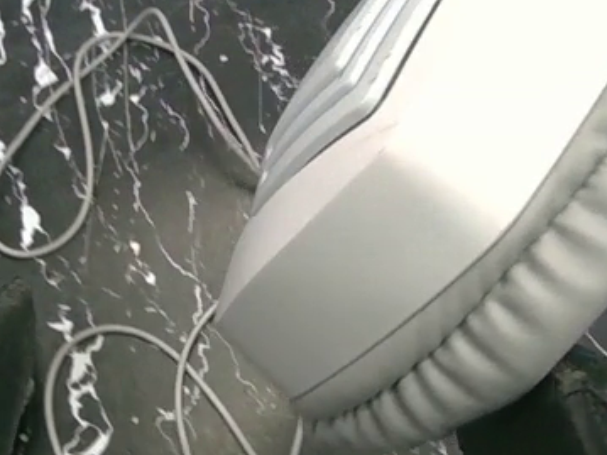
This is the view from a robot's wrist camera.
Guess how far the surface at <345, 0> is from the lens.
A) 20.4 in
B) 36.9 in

A

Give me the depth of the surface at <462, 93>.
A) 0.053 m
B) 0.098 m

B

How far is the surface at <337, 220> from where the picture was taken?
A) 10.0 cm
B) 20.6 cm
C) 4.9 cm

A

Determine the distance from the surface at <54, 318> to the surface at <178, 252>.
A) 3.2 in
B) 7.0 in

A

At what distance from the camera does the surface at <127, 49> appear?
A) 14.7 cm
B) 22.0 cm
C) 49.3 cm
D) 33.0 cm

C

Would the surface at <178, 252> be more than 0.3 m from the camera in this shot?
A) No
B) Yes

B

